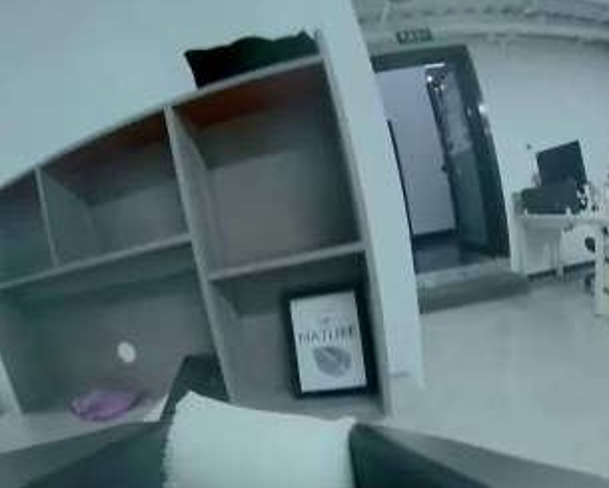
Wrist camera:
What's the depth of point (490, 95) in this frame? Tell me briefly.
Estimated at 2979 millimeters.
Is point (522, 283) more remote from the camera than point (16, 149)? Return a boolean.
True
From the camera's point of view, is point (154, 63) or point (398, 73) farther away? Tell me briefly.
My answer is point (398, 73).
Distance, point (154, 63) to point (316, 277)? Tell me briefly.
That's roughly 567 millimeters.
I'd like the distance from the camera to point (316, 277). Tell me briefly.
579 millimeters from the camera.
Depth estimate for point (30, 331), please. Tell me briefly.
Around 596 millimeters.
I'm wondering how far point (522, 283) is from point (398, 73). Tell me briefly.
I get 2869 millimeters.
